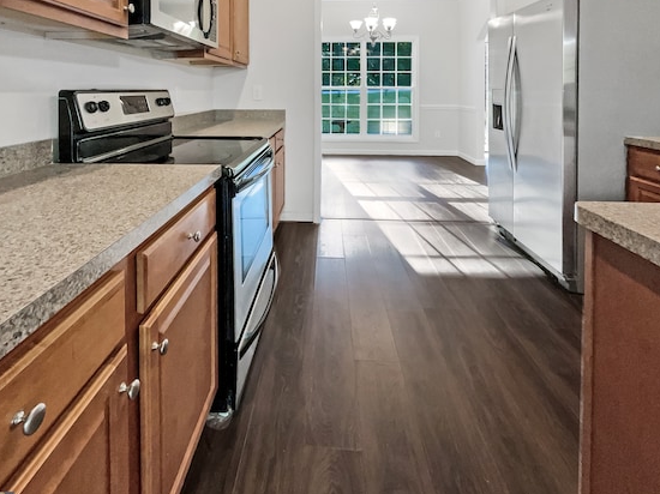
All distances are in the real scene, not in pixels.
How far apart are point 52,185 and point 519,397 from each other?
1624 mm

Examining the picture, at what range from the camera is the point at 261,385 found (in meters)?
2.20

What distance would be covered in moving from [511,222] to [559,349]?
1803mm

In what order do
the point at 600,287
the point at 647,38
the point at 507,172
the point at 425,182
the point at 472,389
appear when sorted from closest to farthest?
the point at 600,287 → the point at 472,389 → the point at 647,38 → the point at 507,172 → the point at 425,182

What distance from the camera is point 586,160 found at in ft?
10.6

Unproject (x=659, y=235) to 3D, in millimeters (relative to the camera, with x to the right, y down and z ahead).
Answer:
(476, -17, 902)

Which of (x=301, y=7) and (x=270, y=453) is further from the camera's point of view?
(x=301, y=7)

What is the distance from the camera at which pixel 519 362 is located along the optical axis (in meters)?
2.42

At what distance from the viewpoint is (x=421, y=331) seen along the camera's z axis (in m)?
2.76

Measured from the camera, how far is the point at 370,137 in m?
10.9

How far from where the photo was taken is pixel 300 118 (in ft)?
16.5

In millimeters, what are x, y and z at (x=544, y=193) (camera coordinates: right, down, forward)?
(1226, -307, 3545)

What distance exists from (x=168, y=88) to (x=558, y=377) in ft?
8.43

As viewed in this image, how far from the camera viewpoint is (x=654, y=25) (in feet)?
10.3

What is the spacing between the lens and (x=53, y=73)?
1973 millimetres

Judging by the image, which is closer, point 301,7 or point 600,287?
point 600,287

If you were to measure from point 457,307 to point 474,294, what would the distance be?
0.25 meters

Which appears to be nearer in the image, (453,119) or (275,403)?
(275,403)

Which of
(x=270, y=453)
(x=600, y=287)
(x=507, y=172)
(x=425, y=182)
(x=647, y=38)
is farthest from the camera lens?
(x=425, y=182)

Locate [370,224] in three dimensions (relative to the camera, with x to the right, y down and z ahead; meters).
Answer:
(0.34, -0.19, 5.14)

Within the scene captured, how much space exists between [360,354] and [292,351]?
278mm

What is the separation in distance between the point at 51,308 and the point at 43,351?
51 millimetres

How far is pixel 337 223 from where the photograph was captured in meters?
5.18
